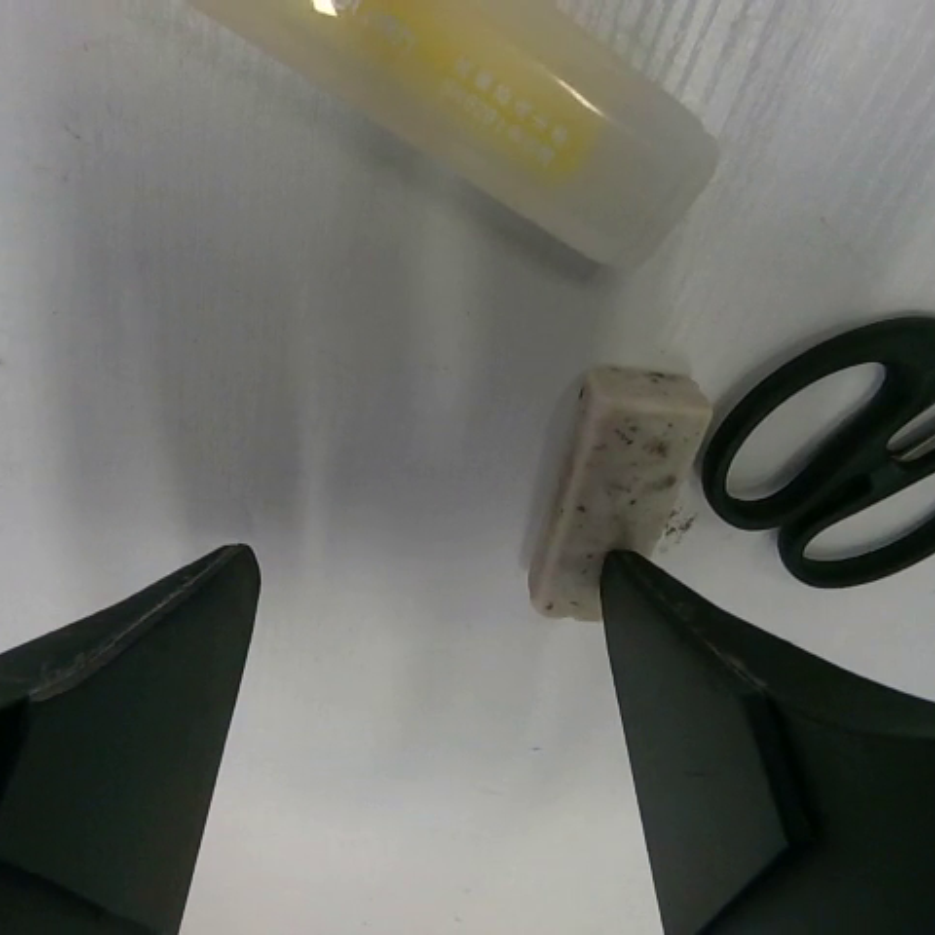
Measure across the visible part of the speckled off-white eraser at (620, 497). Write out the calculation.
Actual size ≈ 2.2 cm
Opposite edges: (561, 480), (671, 512)
Size in the image = √((671 − 561)² + (512 − 480)²) = 115 px
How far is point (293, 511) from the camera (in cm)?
15.3
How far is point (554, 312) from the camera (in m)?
0.13
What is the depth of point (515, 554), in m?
0.16
